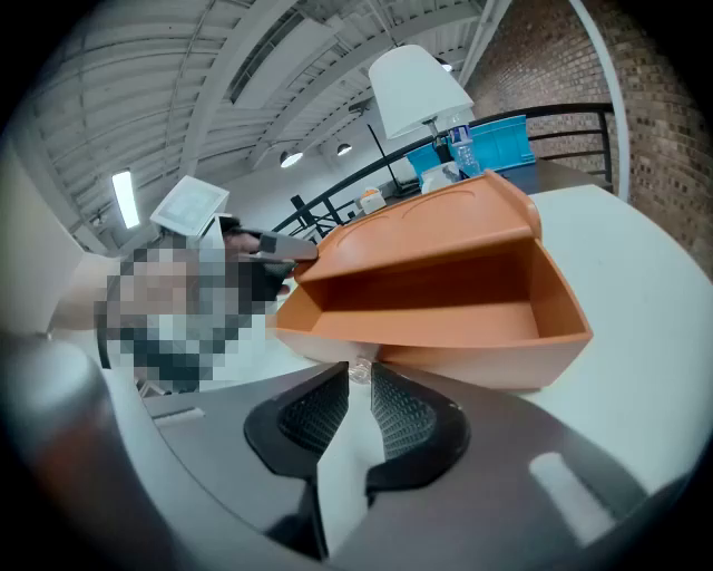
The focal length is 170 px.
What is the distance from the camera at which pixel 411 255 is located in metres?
0.122

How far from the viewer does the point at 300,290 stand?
0.211 m

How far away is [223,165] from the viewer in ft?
10.005

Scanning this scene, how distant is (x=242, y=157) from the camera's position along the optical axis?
3.338 m

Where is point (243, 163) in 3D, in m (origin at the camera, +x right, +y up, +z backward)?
(-3.039, 3.192, -3.379)

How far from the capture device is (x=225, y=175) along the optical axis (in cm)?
311.8

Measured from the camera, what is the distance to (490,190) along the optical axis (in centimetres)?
12.5

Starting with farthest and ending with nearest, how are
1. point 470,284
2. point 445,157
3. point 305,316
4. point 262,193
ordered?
point 262,193 > point 445,157 > point 305,316 > point 470,284

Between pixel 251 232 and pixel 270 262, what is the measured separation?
0.039 meters

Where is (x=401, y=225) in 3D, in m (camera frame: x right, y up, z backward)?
(0.045, 0.060, -0.165)

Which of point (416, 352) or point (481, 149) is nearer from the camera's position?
point (416, 352)

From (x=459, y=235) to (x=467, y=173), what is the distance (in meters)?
0.427

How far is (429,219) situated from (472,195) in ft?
0.175

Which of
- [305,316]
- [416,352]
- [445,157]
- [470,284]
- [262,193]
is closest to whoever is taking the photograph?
[416,352]

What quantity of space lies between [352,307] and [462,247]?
141mm

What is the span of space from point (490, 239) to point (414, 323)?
3.59 inches

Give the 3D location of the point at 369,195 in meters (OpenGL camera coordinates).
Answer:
(0.045, 0.348, -0.620)

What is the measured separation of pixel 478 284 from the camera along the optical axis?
131 millimetres

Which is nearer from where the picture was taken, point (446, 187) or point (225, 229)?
point (225, 229)

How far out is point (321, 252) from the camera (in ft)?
0.775

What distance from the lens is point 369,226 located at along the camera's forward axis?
21.2 cm

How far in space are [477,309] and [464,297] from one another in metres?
0.017

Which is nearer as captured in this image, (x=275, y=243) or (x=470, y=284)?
(x=470, y=284)
